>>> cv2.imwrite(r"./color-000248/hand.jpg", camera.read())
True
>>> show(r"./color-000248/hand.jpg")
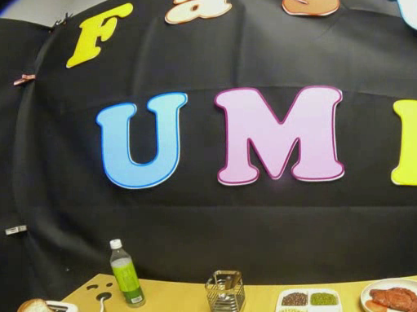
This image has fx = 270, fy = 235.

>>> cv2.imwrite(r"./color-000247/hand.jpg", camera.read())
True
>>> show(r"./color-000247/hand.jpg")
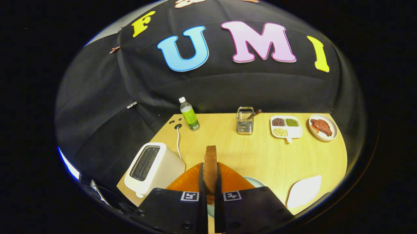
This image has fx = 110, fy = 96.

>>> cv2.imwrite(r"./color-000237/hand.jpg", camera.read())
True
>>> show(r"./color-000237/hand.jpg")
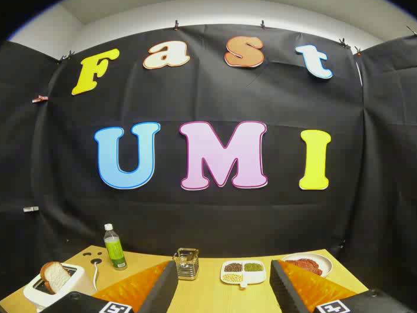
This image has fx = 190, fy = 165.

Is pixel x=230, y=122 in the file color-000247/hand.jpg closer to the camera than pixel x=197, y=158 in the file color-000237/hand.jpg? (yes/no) yes
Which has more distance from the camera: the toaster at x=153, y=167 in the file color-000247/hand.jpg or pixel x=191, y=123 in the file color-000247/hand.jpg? pixel x=191, y=123 in the file color-000247/hand.jpg
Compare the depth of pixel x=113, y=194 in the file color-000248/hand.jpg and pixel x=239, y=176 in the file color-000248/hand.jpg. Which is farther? pixel x=113, y=194 in the file color-000248/hand.jpg
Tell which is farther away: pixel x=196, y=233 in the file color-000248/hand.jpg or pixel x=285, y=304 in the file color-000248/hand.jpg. pixel x=196, y=233 in the file color-000248/hand.jpg
